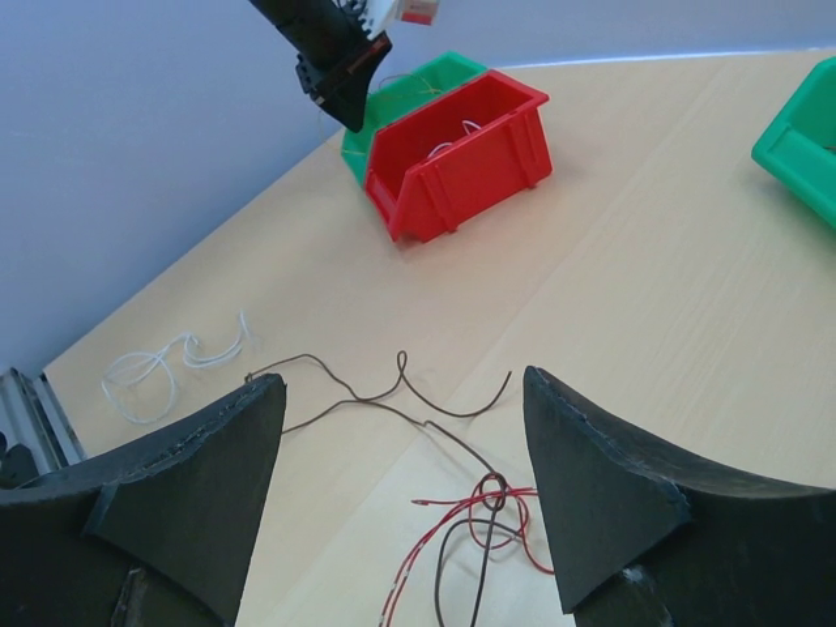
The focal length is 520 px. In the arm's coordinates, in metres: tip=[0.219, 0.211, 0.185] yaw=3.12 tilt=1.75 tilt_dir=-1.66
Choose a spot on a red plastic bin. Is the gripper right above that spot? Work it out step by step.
Red plastic bin: pixel (425, 195)
Going straight down, the gripper lands at: (537, 603)
Offset right in the picture ≈ -0.026 m
Offset up in the picture ≈ 0.319 m
Picture right, in the arm's axes = (cos(yaw), sin(yaw)) = (cos(3.12), sin(3.12)) = (-1.000, 0.022)
Picture up, in the arm's axes = (-sin(yaw), cos(yaw)) = (-0.022, -1.000)
Move = offset right · picture right + offset up · picture up = -0.026 · (-1.000, 0.022) + 0.319 · (-0.022, -1.000) = (0.019, -0.320) m
Goal = tip + move = (0.219, 0.211) + (0.019, -0.320) = (0.238, -0.109) m
Length of the move = √(0.019² + (-0.320)²) = 0.321 m
Lined up (within 0.02 m)? 0.321 ≥ 0.02, so no
